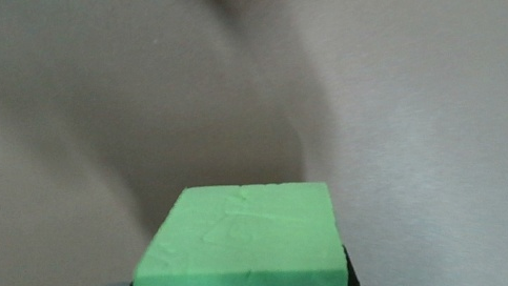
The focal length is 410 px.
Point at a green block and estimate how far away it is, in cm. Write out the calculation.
Pixel: (241, 281)
Edge pixels: (135, 276), (346, 276)
Size in pixels = 346 − 135 = 211 px
Real size ≈ 5.7 cm
Depth = focal length × real size ÷ size in pixels = 410 × 5.7 ÷ 211 = 11.1 cm
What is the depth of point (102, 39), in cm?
17.0
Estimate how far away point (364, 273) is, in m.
0.198
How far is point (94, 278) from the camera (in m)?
0.198
